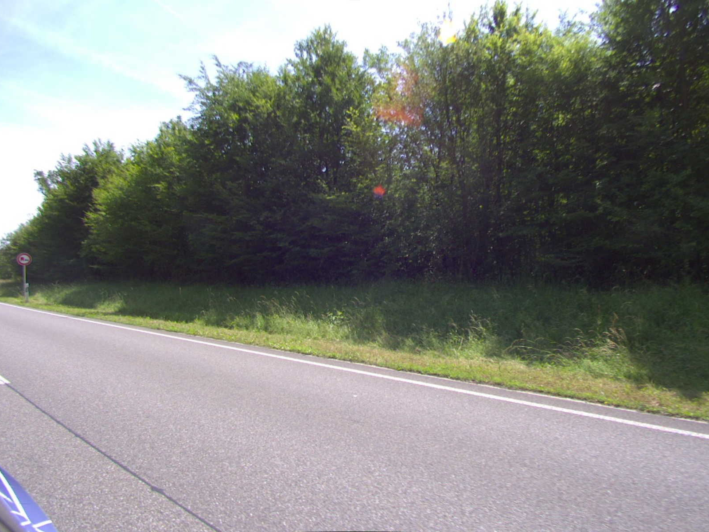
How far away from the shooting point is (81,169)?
39524 mm

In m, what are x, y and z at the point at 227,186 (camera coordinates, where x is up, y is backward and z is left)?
(3.77, -21.64, 6.21)

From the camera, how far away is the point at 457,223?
545 inches

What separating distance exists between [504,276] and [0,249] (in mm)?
79469

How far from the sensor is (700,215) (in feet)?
32.4

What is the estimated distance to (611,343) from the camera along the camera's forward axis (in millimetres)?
8144

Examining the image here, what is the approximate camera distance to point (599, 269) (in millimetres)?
11525

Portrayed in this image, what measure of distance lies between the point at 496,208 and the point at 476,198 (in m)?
2.25

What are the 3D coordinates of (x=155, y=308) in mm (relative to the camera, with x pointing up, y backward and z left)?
(-1898, -20149, 9029)

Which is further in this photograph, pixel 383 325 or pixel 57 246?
pixel 57 246

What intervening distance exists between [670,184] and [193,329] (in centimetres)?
1245

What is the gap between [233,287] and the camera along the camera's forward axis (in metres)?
22.0

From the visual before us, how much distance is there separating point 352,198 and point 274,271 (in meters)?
7.37

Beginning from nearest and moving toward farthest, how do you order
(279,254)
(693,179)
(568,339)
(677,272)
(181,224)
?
(568,339) → (693,179) → (677,272) → (279,254) → (181,224)

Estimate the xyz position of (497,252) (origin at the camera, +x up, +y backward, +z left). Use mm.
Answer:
(403, -14009, -4547)

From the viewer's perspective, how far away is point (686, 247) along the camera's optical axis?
378 inches

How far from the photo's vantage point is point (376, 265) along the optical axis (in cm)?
1677

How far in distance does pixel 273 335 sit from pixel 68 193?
36102 mm

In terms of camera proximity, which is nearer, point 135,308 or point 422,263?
point 422,263

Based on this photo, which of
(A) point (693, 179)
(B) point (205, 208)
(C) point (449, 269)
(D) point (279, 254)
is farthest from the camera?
(B) point (205, 208)

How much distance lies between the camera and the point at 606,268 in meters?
12.3

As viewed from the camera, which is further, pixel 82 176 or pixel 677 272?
pixel 82 176

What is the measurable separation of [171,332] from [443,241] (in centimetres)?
853
